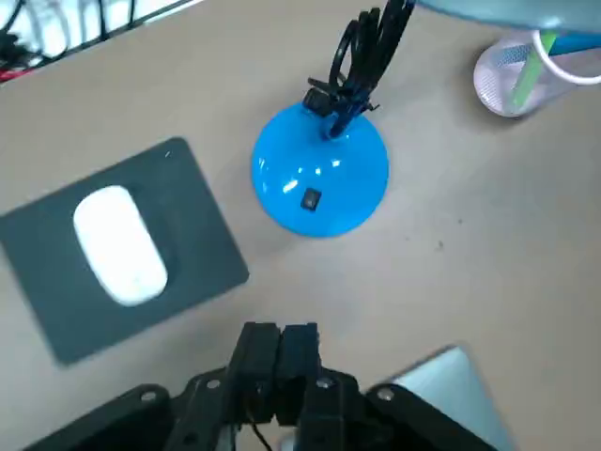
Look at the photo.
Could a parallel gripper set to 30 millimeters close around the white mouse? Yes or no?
no
